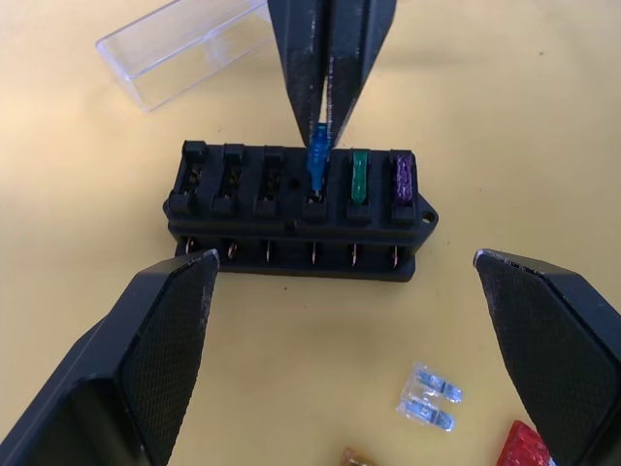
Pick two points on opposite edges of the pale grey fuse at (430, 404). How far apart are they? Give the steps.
True size ≈ 1.5 cm
Opposite edges: (424, 421), (440, 376)
Size in the image = sqrt((440 - 424)^2 + (421 - 376)^2) = 48 px
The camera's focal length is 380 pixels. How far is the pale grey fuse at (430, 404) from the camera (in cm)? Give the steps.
Distance from the camera = focal length * true size / size in the image = 380 * 1.5 / 48 = 11.9 cm
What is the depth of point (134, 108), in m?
0.192
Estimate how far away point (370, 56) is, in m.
0.099
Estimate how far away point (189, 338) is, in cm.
8.0
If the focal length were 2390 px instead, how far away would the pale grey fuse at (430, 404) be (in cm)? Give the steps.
Distance from the camera = focal length * true size / size in the image = 2390 * 1.5 / 48 = 74.7 cm
